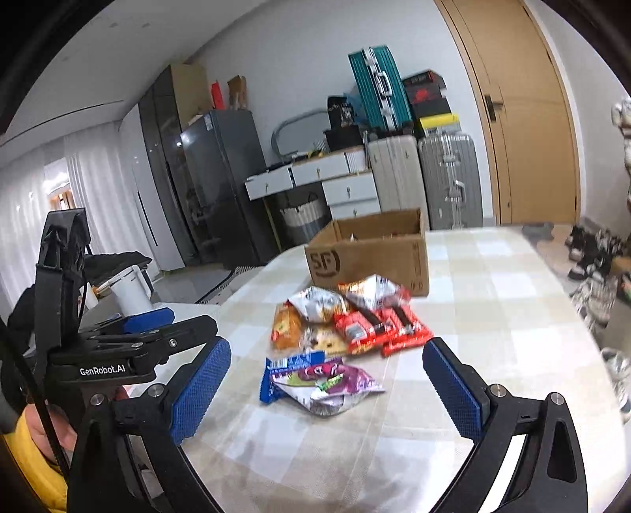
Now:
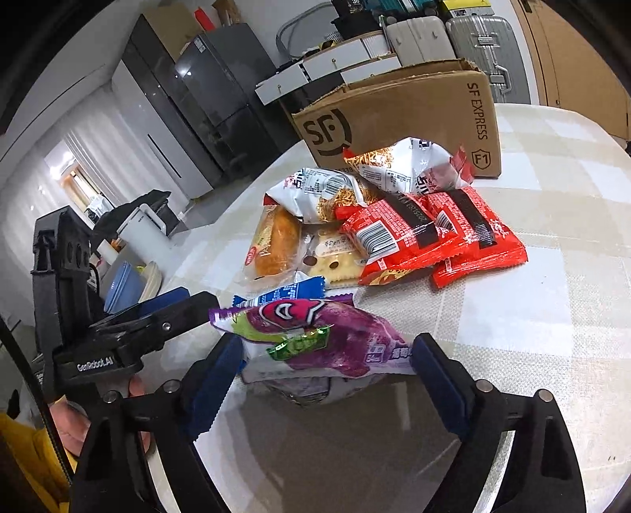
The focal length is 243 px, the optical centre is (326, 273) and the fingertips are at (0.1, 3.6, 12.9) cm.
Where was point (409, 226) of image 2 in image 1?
[372, 325]
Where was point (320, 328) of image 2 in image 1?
[337, 376]
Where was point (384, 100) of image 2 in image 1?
[363, 249]
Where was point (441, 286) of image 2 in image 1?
[387, 355]
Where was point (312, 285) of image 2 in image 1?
[319, 355]
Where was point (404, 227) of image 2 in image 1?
[369, 326]
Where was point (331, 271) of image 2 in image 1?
[328, 348]
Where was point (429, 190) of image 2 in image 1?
[383, 307]
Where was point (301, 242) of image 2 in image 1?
[305, 331]
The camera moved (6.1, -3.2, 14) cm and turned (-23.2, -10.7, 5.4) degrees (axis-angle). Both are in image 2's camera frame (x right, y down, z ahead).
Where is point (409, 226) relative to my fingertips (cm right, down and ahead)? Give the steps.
In image 1: (372, 325)
Lens distortion: too large to triangulate
Depth by eye ≈ 12.3 cm
Right of the camera ≈ 4.5 cm
Down from the camera ≈ -2.5 cm
Offset = (right, down, depth) - fingertips = (4.5, -2.5, 12.3) - (0.1, 3.6, 12.9) = (4.4, -6.1, -0.6) cm
Between the fingers? no
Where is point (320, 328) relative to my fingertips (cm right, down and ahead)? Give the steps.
In image 1: (337, 376)
Lens distortion: too large to triangulate
Depth by eye ≈ 9.9 cm
Right of the camera = (x - centre x) × depth / focal length = (320 - 326) × 9.9 / 243 = -0.2 cm
Down from the camera = (y - centre y) × depth / focal length = (328 - 273) × 9.9 / 243 = 2.2 cm
Offset = (right, down, depth) - fingertips = (-0.2, 2.2, 9.9) - (0.1, 3.6, 12.9) = (-0.3, -1.4, -3.0) cm
Between the fingers? no
